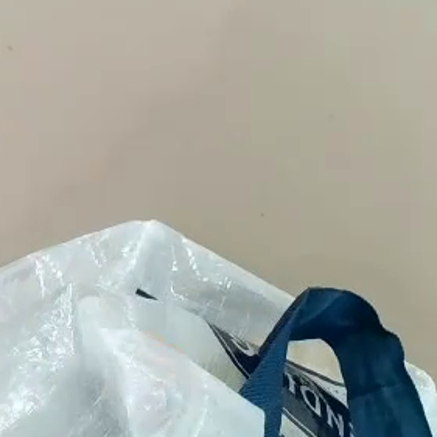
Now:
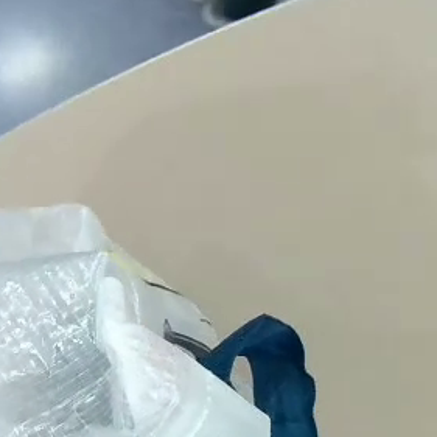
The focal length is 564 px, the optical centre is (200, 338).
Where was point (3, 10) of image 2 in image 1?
out of view
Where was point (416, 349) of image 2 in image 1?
hidden
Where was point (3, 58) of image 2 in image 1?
out of view
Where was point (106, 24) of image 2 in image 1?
out of view
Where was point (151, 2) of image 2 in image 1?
out of view
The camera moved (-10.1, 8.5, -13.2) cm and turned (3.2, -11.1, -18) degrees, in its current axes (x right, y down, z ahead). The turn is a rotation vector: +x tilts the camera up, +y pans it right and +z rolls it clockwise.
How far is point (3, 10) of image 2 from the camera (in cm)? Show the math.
Same point in image 1: out of view, so can't triangulate
Depth: about 113.5 cm
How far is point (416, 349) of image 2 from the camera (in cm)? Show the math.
Same point in image 1: hidden, so can't triangulate
Depth: about 46.0 cm
